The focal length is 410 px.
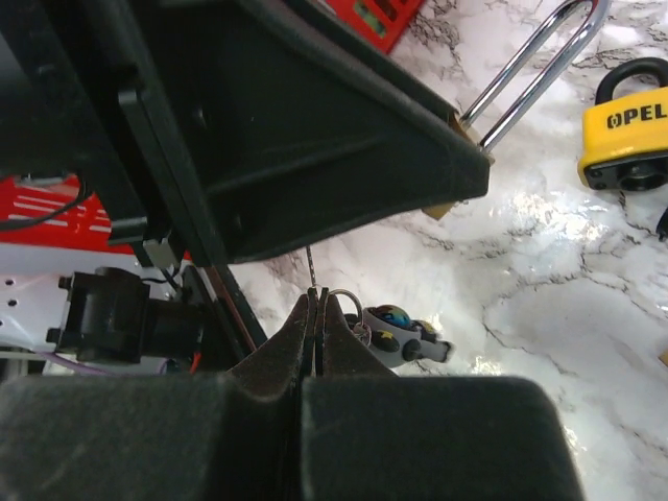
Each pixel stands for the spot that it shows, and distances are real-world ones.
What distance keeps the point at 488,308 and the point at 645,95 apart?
129mm

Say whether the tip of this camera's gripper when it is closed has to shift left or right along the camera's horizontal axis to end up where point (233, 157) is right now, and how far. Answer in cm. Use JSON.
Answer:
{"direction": "left", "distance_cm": 2.0}

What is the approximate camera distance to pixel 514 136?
10.00 inches

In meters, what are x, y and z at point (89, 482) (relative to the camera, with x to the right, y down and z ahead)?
(-0.018, 0.016, 0.029)

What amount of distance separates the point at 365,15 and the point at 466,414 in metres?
0.348

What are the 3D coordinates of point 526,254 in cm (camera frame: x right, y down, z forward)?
(10.8, 0.1, 23.1)

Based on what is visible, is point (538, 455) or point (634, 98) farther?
point (634, 98)

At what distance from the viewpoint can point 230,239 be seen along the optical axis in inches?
4.30

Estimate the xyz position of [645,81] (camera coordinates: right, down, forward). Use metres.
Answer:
(0.159, -0.088, 0.208)

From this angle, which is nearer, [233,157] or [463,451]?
[463,451]

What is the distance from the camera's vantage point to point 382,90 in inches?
3.84

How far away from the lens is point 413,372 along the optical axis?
26.6 centimetres

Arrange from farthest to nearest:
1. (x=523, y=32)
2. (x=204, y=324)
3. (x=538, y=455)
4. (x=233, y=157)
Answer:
1. (x=204, y=324)
2. (x=523, y=32)
3. (x=233, y=157)
4. (x=538, y=455)

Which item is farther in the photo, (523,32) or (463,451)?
(523,32)

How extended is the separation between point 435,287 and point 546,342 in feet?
0.248

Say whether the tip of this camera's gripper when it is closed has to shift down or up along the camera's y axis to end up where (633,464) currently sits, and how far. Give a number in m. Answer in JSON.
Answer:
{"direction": "down", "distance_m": 0.073}

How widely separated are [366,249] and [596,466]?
19.4 cm

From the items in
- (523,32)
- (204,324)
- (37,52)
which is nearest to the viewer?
(37,52)

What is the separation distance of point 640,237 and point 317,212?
170 millimetres

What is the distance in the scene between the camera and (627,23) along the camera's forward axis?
8.73 inches

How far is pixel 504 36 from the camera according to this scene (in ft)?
0.906

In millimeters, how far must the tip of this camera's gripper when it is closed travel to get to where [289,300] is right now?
231

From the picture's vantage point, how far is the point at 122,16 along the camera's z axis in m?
0.075

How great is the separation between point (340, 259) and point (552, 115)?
7.13 inches

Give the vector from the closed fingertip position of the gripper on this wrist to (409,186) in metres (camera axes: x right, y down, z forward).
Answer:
(0.027, -0.038, -0.033)

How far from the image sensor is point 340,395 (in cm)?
3.3

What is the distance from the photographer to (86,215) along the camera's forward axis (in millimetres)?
306
